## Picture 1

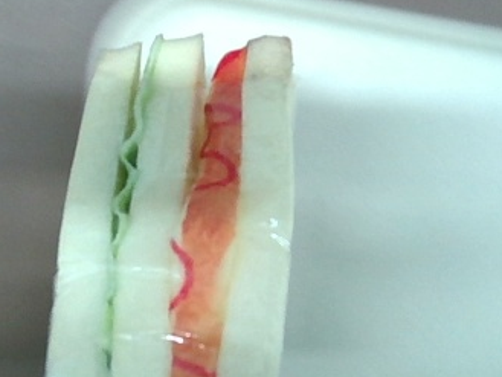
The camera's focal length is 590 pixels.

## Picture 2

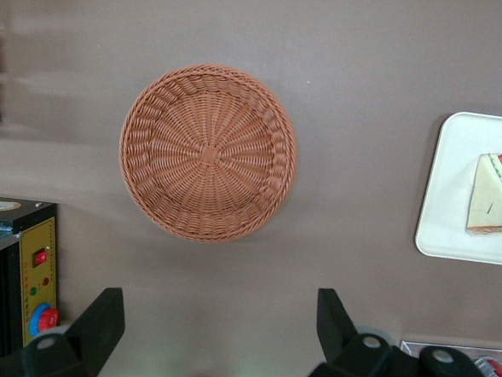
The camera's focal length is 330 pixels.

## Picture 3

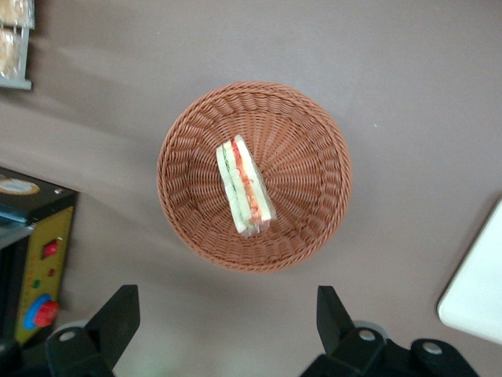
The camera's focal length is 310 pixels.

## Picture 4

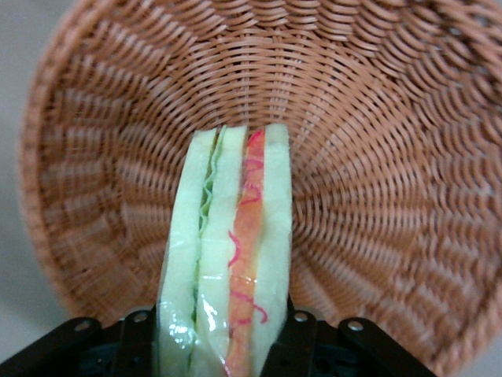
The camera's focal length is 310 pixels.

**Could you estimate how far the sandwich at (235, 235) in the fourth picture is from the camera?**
12.3 cm

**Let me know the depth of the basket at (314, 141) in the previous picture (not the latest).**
48.0 cm

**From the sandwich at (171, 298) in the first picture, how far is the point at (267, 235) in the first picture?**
2.5 cm

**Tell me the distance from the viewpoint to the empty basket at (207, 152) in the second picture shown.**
58.2 cm

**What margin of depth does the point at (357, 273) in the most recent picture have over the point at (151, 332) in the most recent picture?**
10.8 cm

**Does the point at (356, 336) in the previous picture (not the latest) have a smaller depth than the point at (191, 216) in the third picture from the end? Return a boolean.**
True

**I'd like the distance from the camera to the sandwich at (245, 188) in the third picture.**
41.8 cm

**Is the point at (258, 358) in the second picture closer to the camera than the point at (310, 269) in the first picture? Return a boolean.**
False

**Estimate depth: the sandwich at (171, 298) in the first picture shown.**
12.6 cm

